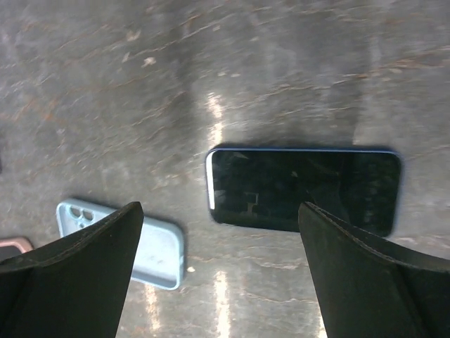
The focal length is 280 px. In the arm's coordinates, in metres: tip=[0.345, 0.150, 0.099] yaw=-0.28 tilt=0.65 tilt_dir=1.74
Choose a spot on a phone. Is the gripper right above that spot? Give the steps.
Phone: pixel (258, 186)
Spot straight below the gripper: (251, 169)
Offset right in the image ≈ 0.005 m
Offset up in the image ≈ -0.015 m
Image right, in the arm's axes = (cos(yaw), sin(yaw)) = (cos(-0.28), sin(-0.28)) = (0.961, -0.276)
Image up, in the arm's axes = (-sin(yaw), cos(yaw)) = (0.276, 0.961)
Move = offset right × image right + offset up × image up = 0.005 × (0.961, -0.276) + (-0.015) × (0.276, 0.961) = (0.001, -0.016) m
Target = tip + move = (0.345, 0.150) + (0.001, -0.016) = (0.346, 0.134) m
Length of the move = √(0.001² + (-0.016)²) = 0.016 m
Lined up (within 0.02 m)? 0.016 < 0.02, so yes
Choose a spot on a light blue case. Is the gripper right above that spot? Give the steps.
Light blue case: pixel (158, 267)
Spot straight below the gripper: (251, 169)
Offset right in the image ≈ -0.101 m
Offset up in the image ≈ -0.120 m
Image right, in the arm's axes = (cos(yaw), sin(yaw)) = (cos(-0.28), sin(-0.28)) = (0.961, -0.276)
Image up, in the arm's axes = (-sin(yaw), cos(yaw)) = (0.276, 0.961)
Move = offset right × image right + offset up × image up = -0.101 × (0.961, -0.276) + (-0.120) × (0.276, 0.961) = (-0.130, -0.087) m
Target = tip + move = (0.345, 0.150) + (-0.130, -0.087) = (0.215, 0.063) m
Length of the move = √((-0.130)² + (-0.087)²) = 0.156 m
Lined up (within 0.02 m)? 0.156 ≥ 0.02, so no
